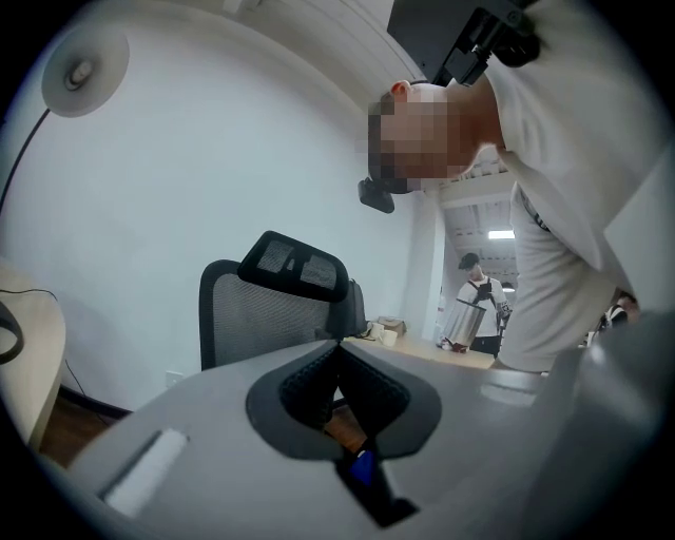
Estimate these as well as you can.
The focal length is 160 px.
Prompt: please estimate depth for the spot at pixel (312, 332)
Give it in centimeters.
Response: Approximately 58.2 cm.

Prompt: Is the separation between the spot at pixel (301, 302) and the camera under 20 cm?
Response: No.

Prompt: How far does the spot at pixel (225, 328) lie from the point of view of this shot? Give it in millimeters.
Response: Approximately 396 mm.

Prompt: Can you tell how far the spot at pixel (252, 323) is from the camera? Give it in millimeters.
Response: Approximately 452 mm.

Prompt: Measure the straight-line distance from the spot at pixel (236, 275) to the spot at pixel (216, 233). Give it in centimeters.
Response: Approximately 38.0 cm.

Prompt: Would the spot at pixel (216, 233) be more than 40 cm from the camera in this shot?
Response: Yes.

